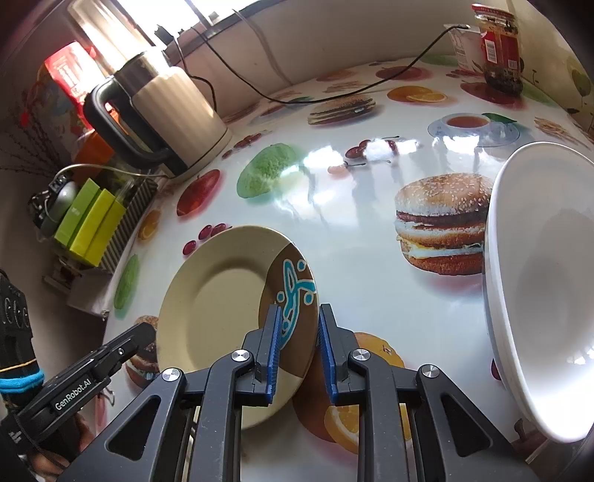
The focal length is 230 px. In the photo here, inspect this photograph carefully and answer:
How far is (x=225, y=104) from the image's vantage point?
1.459ft

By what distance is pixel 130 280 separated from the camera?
27.0cm

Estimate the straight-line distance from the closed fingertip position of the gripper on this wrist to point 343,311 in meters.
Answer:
0.027

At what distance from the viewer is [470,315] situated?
3.68 inches

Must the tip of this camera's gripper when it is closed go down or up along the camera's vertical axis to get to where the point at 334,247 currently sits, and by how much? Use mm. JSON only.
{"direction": "up", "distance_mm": 39}

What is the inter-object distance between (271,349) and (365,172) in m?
0.155

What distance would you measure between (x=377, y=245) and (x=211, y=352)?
0.134 metres

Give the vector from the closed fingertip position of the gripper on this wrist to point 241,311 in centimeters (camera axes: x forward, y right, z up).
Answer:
(1.6, -3.8, -0.3)

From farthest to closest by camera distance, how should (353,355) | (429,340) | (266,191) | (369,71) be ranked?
(369,71), (266,191), (429,340), (353,355)

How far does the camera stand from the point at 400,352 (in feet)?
0.339

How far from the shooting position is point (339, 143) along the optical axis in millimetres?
213

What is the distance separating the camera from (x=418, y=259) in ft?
0.406

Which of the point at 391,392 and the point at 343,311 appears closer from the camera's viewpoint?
the point at 391,392

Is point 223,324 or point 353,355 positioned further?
point 223,324

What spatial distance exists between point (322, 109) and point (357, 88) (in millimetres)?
78

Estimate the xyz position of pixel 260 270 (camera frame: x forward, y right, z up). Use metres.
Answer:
(0.151, -0.024, -0.012)

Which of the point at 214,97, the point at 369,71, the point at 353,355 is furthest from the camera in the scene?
the point at 214,97

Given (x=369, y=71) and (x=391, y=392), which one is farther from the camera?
(x=369, y=71)

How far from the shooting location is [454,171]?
139 millimetres

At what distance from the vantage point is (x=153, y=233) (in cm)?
30.2

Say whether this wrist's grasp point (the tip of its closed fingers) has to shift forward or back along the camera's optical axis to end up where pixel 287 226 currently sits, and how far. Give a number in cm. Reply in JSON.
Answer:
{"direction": "forward", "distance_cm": 5.3}

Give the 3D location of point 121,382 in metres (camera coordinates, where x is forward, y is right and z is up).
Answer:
(0.183, -0.214, -0.160)

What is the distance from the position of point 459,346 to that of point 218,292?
0.162 m

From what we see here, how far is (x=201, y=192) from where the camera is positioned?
287mm

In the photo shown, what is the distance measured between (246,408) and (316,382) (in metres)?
0.043

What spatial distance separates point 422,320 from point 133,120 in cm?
40.5

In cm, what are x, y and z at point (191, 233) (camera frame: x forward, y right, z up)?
(24.6, -12.2, 2.1)
